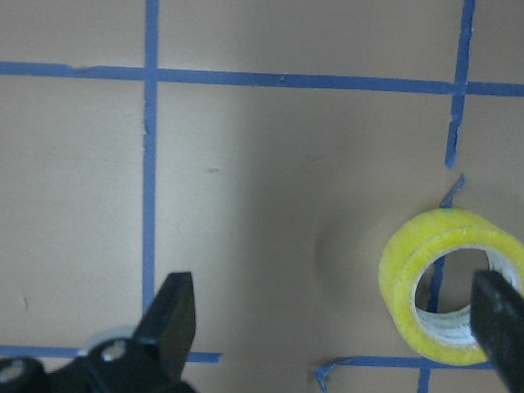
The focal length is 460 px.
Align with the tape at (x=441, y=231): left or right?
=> right
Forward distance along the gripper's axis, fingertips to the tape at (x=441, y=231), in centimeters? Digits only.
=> 17.2
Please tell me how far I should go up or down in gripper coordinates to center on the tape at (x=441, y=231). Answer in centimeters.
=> 4.1 down
